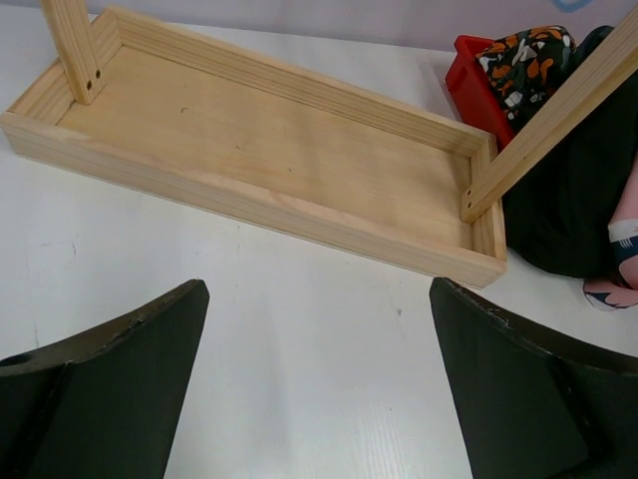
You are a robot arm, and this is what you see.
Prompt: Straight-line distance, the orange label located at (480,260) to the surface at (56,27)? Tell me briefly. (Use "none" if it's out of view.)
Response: none

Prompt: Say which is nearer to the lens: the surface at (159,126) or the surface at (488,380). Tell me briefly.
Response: The surface at (488,380) is in front.

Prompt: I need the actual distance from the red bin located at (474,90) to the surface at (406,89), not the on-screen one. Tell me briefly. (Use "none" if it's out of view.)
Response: Somewhere around 11.2 centimeters.

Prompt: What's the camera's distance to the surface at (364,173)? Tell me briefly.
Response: I'd say 53.2 centimeters.

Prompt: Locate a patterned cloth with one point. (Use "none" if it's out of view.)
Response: (523,60)

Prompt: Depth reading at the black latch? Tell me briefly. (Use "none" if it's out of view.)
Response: none

